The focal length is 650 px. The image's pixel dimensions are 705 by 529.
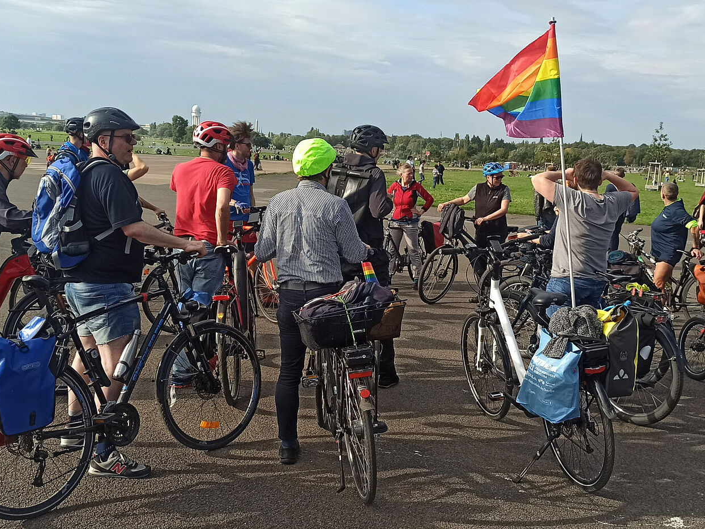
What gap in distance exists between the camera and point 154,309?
8.00 m

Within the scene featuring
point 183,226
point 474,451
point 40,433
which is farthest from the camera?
point 183,226

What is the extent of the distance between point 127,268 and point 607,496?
3246 mm

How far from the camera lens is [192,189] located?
5.48m

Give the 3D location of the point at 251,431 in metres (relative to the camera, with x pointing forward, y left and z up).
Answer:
(4.78, 0.74, -1.23)

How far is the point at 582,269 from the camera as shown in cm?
510

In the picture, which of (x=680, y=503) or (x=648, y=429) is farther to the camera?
(x=648, y=429)

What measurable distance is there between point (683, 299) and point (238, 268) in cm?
597

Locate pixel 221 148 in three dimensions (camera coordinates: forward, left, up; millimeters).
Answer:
(5624, 1136, 1006)

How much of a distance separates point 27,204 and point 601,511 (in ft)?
61.7

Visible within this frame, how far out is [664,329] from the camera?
15.8 ft

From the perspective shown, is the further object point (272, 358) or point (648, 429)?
point (272, 358)

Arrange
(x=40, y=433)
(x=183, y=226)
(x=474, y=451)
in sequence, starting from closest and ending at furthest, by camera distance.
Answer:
1. (x=40, y=433)
2. (x=474, y=451)
3. (x=183, y=226)

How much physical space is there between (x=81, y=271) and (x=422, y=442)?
2583 millimetres

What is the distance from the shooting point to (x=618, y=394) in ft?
13.0

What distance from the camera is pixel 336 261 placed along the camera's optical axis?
4.06 metres

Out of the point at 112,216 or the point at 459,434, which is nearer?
the point at 112,216

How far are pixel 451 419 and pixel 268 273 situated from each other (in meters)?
3.20

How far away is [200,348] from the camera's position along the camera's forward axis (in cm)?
440

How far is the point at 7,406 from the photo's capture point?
3347mm

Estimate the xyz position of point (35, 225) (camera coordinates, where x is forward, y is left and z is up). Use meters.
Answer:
(3.86, 1.88, 0.23)

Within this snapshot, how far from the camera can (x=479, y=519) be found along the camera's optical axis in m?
3.63

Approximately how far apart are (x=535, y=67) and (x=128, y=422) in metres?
3.82
